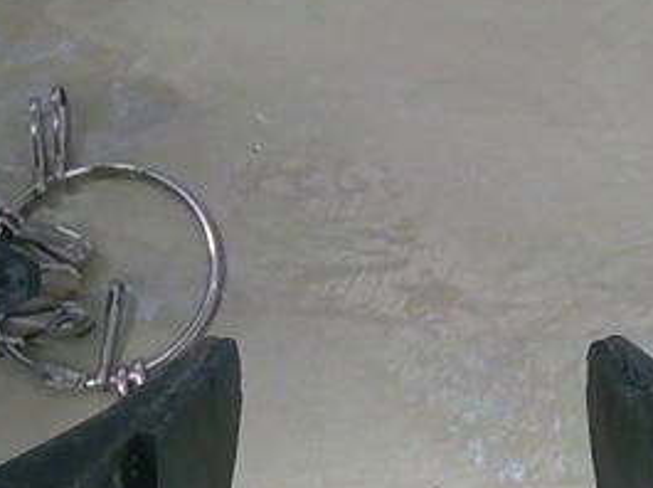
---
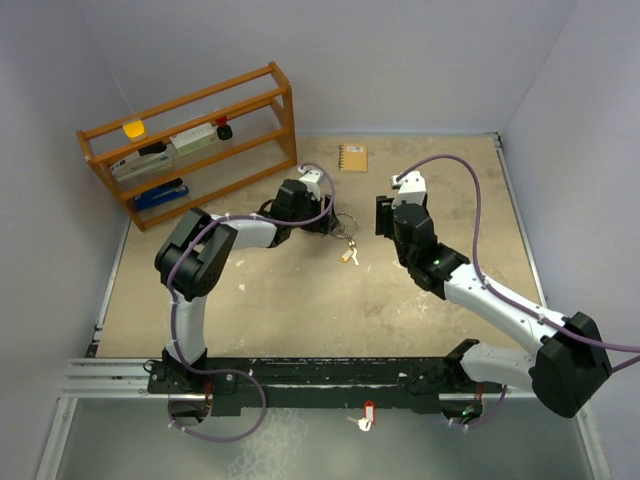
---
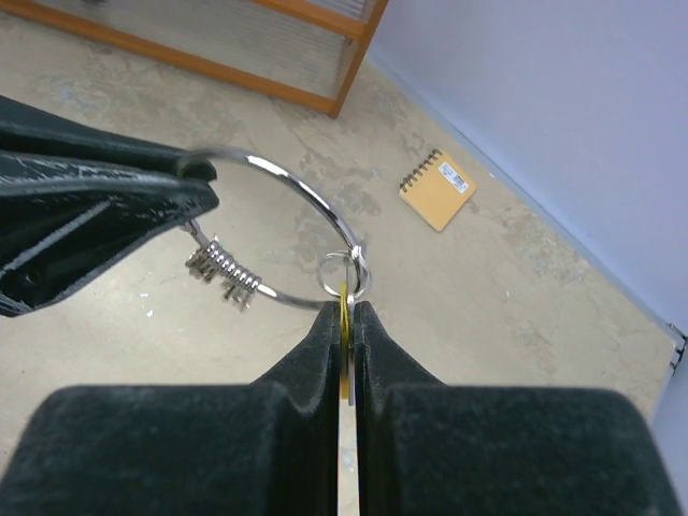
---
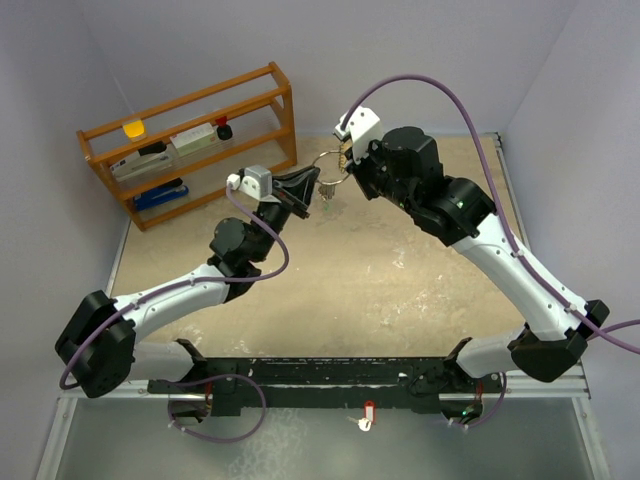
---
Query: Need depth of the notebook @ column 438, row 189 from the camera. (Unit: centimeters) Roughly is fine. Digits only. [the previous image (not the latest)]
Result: 60
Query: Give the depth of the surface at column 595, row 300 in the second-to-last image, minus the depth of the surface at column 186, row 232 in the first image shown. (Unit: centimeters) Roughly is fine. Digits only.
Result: 29
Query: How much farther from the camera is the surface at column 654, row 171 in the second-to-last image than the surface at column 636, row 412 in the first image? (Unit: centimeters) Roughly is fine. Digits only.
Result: 42
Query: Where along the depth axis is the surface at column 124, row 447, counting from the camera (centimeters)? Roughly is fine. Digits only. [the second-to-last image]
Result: 3
